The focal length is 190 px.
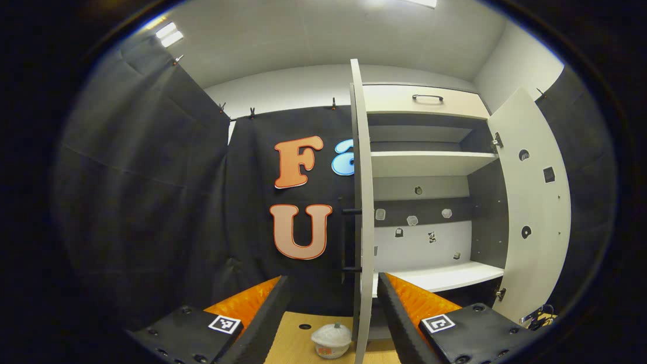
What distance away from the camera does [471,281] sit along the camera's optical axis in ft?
1.242

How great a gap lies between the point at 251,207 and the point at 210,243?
0.317 m

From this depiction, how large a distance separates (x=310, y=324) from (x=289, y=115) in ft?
4.342

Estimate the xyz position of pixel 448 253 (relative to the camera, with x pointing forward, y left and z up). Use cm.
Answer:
(60.6, -52.8, -33.7)

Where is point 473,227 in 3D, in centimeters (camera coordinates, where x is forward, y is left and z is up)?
(61.8, -67.7, -22.4)

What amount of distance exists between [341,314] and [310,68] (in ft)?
8.634

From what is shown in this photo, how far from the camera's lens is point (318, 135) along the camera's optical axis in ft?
3.245

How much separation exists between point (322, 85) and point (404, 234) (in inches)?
72.58

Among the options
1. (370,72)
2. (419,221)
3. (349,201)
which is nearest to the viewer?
(419,221)

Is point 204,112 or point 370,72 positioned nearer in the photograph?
point 204,112

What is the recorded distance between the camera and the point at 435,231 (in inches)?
25.11

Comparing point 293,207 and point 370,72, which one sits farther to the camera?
point 370,72

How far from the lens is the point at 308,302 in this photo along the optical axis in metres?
0.789

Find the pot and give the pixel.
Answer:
[332, 338]

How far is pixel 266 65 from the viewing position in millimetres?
1869

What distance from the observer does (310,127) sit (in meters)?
1.014

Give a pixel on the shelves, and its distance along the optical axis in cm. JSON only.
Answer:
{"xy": [431, 163], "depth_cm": 54.6}

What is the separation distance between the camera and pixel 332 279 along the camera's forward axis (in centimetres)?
80.2

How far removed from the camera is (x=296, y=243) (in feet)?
2.877
